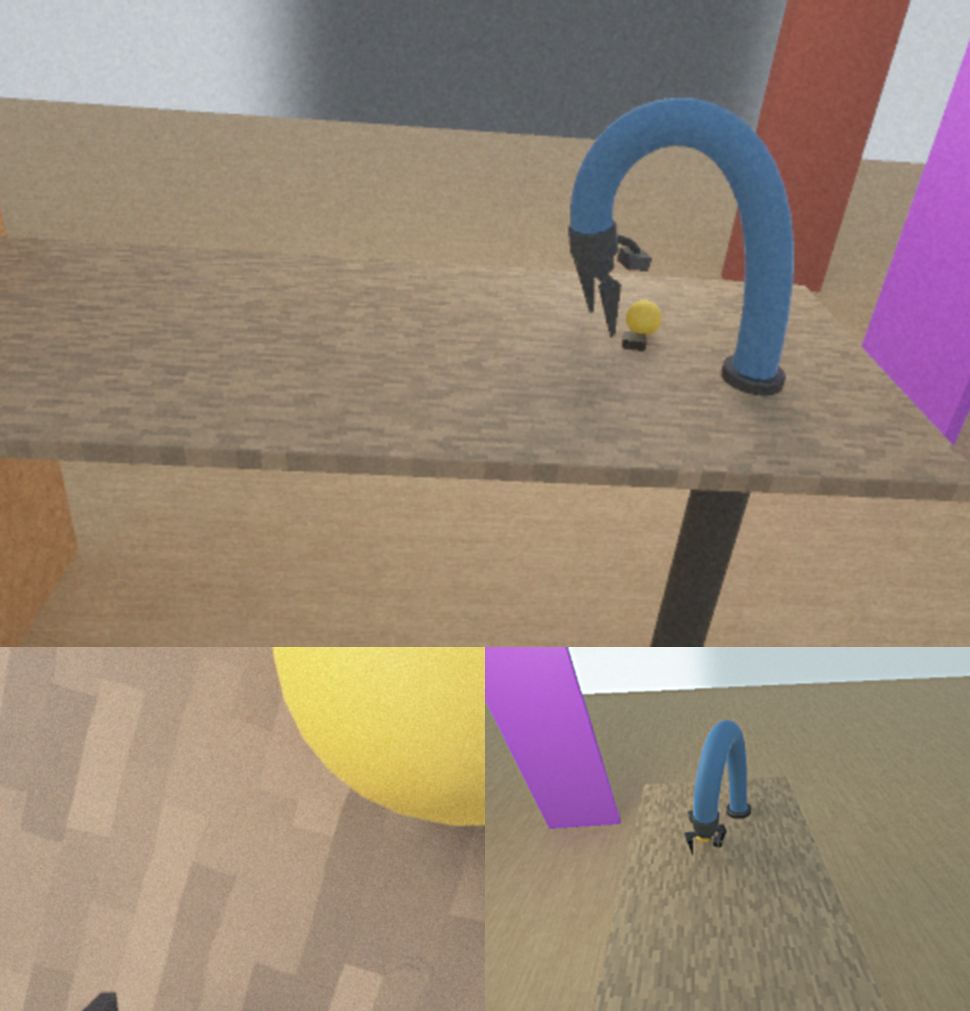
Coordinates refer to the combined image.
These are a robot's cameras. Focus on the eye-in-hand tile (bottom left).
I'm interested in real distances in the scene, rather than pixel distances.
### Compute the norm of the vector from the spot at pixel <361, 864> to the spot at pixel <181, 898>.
It comes to 0.037m.

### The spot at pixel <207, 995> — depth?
That's 0.111m.

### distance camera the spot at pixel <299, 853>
It's 0.107m away.

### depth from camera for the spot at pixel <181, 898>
It's 0.110m away.

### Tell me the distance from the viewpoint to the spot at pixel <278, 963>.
I'd say 0.109m.

